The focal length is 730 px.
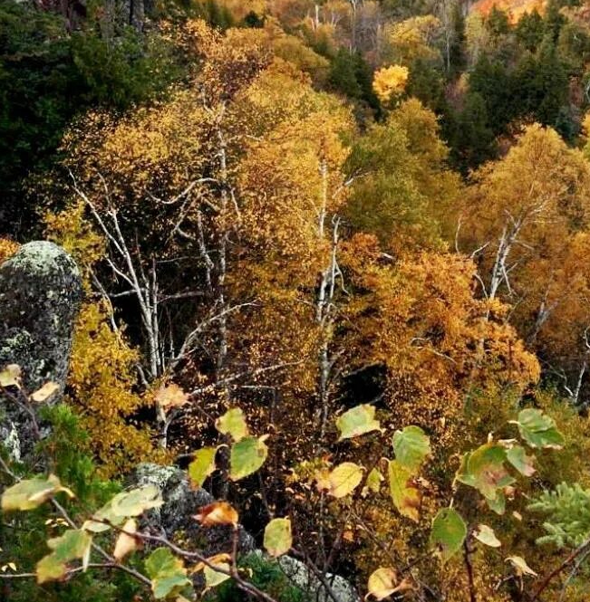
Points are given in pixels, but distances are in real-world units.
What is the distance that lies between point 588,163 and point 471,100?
1184 cm

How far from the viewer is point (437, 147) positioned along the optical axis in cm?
3310

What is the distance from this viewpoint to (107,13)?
1051 inches

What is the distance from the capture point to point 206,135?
1822cm

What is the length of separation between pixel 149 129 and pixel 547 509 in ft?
40.4

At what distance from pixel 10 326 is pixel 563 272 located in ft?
71.7

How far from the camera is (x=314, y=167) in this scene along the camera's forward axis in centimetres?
1924

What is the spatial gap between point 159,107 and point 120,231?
4105 millimetres

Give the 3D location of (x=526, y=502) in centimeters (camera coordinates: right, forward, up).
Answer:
(496, 1576, -432)

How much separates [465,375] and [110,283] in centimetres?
1058

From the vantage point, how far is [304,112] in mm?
23894

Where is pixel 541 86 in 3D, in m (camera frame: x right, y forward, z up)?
(14.64, 42.21, 12.75)

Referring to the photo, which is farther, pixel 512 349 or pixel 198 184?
pixel 512 349

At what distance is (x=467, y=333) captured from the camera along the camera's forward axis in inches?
811

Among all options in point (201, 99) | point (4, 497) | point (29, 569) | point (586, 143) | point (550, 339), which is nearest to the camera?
point (4, 497)

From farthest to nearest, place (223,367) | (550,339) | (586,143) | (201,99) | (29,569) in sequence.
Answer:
(586,143) → (550,339) → (201,99) → (223,367) → (29,569)

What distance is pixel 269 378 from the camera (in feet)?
55.1

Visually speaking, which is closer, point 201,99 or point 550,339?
point 201,99

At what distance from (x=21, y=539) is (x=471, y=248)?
2558 centimetres

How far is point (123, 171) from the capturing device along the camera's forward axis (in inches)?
633

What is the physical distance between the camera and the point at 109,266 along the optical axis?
17644mm

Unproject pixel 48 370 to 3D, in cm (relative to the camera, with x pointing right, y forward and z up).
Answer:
(-343, 1043, -96)
